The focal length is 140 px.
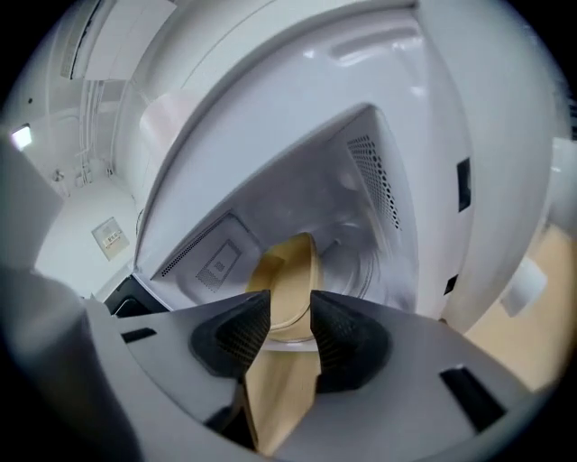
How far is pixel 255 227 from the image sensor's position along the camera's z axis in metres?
0.388

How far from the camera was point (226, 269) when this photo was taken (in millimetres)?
307

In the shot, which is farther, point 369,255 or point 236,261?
point 236,261

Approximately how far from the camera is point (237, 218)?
1.219ft

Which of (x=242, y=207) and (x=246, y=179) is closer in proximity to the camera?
(x=246, y=179)

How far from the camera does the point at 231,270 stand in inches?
12.45

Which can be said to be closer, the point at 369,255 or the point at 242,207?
the point at 369,255

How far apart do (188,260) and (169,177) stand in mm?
236

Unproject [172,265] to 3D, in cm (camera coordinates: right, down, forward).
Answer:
(-19.6, 6.3, 18.3)

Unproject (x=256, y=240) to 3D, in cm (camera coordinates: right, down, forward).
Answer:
(-9.9, 3.7, 40.2)

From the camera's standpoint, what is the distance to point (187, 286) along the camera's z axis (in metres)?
0.199

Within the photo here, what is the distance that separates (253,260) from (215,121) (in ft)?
1.227

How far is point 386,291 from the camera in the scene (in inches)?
5.47

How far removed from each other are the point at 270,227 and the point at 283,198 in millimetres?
96

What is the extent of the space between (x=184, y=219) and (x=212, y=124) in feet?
0.158

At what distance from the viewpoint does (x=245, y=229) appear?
1.267ft

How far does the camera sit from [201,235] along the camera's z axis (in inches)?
10.29

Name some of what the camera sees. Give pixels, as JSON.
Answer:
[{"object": "food container", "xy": [288, 275]}]
